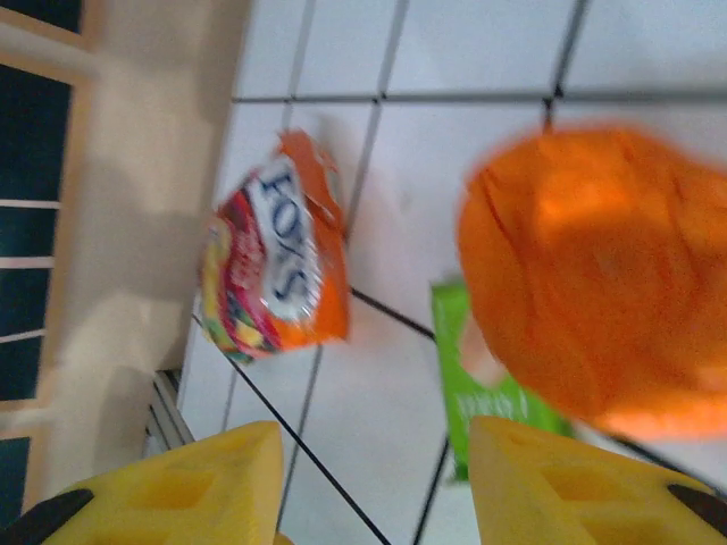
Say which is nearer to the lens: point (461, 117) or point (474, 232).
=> point (474, 232)
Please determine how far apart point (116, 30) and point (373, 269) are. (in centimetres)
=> 36.0cm
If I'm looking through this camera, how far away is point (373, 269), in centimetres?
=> 22.7cm
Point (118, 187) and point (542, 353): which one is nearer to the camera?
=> point (542, 353)
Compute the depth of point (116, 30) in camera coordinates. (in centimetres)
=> 40.0cm
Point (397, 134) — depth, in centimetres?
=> 22.1cm
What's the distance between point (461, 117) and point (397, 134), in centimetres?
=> 4.0cm
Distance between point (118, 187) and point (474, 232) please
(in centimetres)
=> 43.5cm
